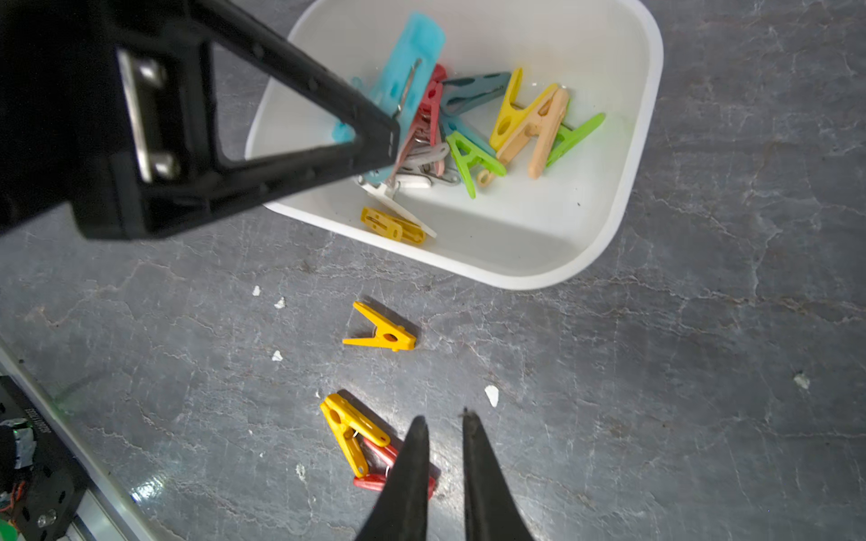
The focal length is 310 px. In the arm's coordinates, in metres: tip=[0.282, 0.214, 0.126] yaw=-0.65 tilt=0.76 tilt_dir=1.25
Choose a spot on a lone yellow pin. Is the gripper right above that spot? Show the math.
Lone yellow pin: pixel (381, 332)
Going straight down, the gripper lands at: (491, 388)
Error right in the picture ≈ -0.076 m
Error up in the picture ≈ 0.034 m
Picture right, in the arm's axes = (cos(yaw), sin(yaw)) = (cos(-0.65), sin(-0.65)) = (0.796, -0.605)
Picture up, in the arm's axes = (-sin(yaw), cos(yaw)) = (0.605, 0.796)
Move = error right × picture right + error up × picture up = -0.076 × (0.796, -0.605) + 0.034 × (0.605, 0.796) = (-0.040, 0.073) m
Target = tip + move = (0.282, 0.214) + (-0.040, 0.073) = (0.242, 0.287) m
Length of the move = √((-0.040)² + 0.073²) = 0.083 m
Lined up (within 0.02 m)? 0.083 ≥ 0.02, so no
